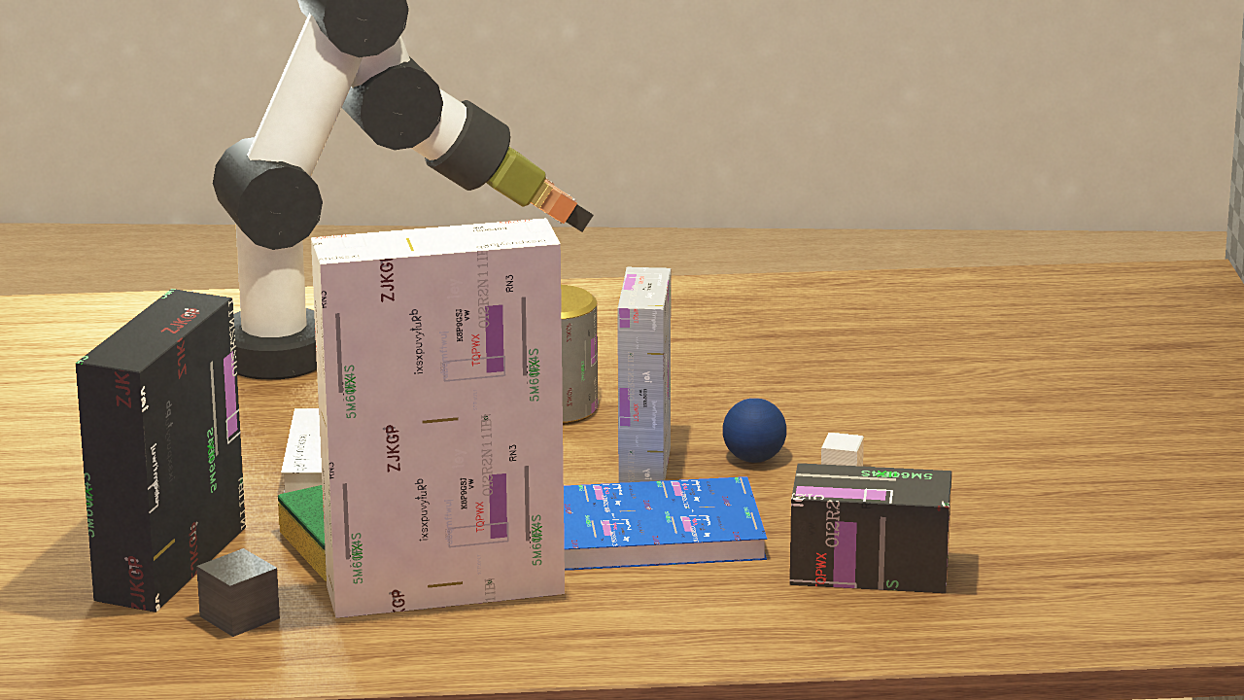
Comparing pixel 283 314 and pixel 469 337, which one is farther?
pixel 283 314

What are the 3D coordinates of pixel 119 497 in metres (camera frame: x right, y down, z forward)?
(-0.399, 0.117, 2.596)

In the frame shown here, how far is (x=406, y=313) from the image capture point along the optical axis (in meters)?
2.526

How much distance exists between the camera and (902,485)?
2.656 metres

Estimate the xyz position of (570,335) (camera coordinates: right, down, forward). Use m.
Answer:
(-0.045, -0.013, 2.915)

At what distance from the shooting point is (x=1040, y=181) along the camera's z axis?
588.7 centimetres

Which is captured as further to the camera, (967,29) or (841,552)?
(967,29)

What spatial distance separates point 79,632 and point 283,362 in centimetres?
50.1

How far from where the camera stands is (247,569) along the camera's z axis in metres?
2.598

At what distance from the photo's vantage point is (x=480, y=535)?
8.581 ft

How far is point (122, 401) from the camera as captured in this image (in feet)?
8.395

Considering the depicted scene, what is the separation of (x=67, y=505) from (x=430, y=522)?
15.09 inches

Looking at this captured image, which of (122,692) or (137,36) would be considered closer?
(122,692)

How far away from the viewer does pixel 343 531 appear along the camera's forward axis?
8.491 ft

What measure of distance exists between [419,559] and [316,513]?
0.451 feet

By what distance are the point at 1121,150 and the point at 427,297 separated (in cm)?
350.9

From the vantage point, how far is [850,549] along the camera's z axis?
8.683 feet

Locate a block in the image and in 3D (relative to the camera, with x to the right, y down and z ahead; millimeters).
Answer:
(238, 592), at (-303, 191, 2580)
